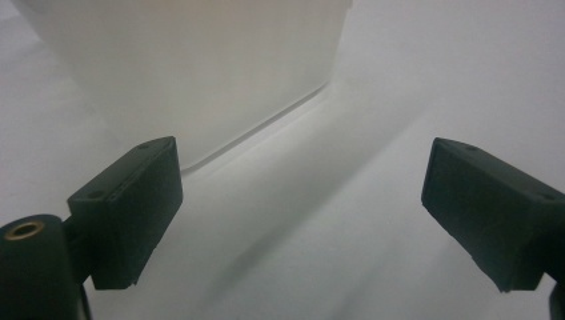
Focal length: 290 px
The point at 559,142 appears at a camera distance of 16 cm.
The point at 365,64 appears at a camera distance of 22 cm.
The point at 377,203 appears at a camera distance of 14 cm.
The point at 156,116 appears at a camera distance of 12 cm.
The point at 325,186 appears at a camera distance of 15 cm.
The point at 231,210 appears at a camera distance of 14 cm.
